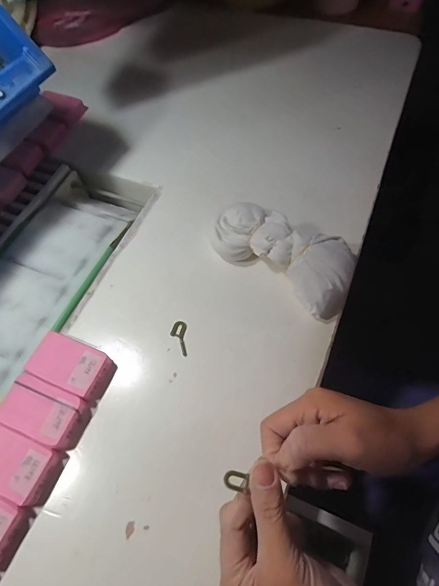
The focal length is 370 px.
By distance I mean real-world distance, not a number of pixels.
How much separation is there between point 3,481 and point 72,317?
15.9cm

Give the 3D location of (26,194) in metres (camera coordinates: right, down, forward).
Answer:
(-0.254, -0.130, 0.493)

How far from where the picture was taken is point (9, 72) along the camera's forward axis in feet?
1.177

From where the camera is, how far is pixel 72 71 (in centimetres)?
60.4

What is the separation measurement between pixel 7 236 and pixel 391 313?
3.220 feet

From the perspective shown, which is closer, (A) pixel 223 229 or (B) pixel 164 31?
(A) pixel 223 229

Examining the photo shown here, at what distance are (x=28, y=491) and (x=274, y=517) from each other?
0.677 ft

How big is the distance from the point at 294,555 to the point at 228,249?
0.273 meters

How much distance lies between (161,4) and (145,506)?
0.737 metres

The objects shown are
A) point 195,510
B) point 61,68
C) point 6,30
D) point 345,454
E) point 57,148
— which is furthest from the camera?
point 61,68

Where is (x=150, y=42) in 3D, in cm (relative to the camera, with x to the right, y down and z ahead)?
(-11.7, -42.3, 63.3)

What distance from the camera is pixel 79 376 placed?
1.139 feet

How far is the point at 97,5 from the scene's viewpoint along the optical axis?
2.038 feet

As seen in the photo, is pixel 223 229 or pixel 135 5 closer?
pixel 223 229

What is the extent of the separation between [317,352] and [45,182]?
41.2cm

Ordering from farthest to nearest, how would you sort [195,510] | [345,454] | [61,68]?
[61,68]
[195,510]
[345,454]

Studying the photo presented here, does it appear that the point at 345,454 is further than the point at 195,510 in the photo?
No

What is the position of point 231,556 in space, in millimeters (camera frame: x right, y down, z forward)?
(8, 167, 238)

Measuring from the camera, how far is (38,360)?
35.6 centimetres

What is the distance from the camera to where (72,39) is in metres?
0.654

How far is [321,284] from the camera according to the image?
0.359 metres

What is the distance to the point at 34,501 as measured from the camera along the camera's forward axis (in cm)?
31.0

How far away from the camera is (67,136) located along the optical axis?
0.533 metres
